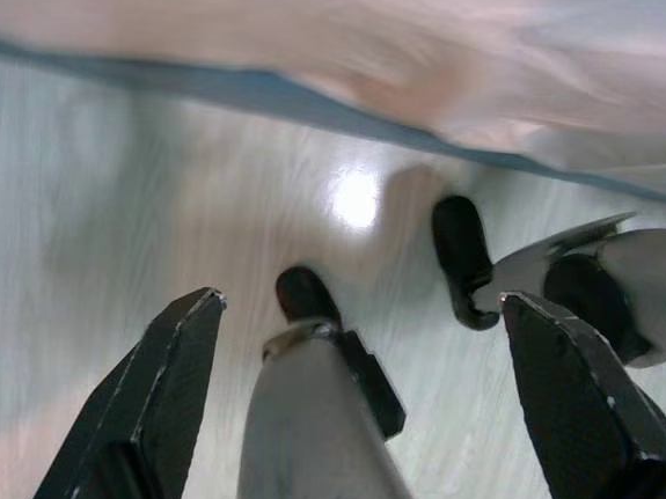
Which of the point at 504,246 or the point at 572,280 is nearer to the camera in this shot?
the point at 572,280

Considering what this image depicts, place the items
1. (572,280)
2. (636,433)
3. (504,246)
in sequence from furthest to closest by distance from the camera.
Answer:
(504,246) → (572,280) → (636,433)

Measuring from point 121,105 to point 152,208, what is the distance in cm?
12.9

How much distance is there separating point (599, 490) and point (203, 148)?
597 mm

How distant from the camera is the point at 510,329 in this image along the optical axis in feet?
0.36

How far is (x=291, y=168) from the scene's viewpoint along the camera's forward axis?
0.62 m

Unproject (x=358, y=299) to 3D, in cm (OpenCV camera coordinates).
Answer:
(3.6, 7.1, 66.7)

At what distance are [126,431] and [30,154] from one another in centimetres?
60.5

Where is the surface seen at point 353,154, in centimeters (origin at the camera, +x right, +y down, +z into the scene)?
(2.7, -12.4, 62.0)

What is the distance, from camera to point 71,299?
601 mm

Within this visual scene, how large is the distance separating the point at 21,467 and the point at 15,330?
0.596ft

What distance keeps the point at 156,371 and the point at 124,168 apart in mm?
560

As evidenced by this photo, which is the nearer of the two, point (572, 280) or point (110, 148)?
point (572, 280)

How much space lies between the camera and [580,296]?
1.106 ft

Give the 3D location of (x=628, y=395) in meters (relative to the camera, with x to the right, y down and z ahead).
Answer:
(0.046, 0.023, 0.073)

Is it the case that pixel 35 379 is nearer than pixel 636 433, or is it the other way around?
pixel 636 433

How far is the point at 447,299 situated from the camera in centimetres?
67.2

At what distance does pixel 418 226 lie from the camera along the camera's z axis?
2.133ft

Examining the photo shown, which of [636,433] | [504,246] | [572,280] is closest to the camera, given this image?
[636,433]

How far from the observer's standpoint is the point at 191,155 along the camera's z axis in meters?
0.60

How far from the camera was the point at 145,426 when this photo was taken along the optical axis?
6.9 cm

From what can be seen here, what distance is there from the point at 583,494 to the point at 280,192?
22.51 inches

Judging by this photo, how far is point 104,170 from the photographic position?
571mm
